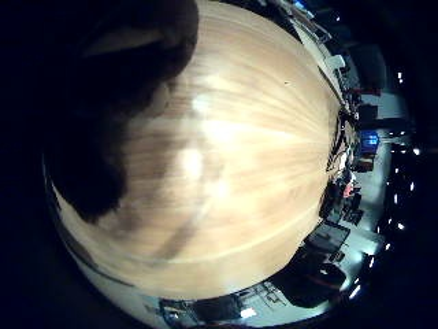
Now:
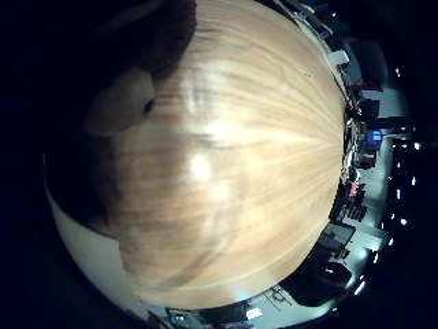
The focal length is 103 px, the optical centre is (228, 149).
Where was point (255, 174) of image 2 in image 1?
[241, 163]
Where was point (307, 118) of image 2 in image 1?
[294, 119]
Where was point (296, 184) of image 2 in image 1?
[281, 177]
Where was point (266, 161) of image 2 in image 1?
[251, 153]
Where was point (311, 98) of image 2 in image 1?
[300, 100]
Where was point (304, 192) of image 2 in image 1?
[290, 186]
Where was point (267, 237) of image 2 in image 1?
[254, 224]
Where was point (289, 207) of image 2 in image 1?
[275, 198]
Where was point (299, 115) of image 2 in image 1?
[285, 116]
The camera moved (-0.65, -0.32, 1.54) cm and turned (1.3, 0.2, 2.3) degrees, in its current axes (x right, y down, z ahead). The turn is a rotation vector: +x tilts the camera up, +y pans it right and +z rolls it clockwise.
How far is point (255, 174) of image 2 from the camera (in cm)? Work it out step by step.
In image 1: (241, 163)
Lens distortion: small
Without the rotation = (241, 163) rotated by (-1.3, -0.2, -2.3) degrees = (241, 165)
Shift in x = 241 - 255 = -14 px
Pixels from centre = 241 - 228 = 13 px
Depth = (focal length × move right - pixels from centre × move ahead) / shift = (103 × (-0.65) - 13 × 1.54) / (-14) = (-66.95 - 20.02) / (-14) = -86.97 / (-14) = 6.2 cm
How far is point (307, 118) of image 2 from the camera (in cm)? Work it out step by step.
In image 1: (294, 119)
Lens distortion: too large to triangulate
Estimated depth ≈ 7.8 cm
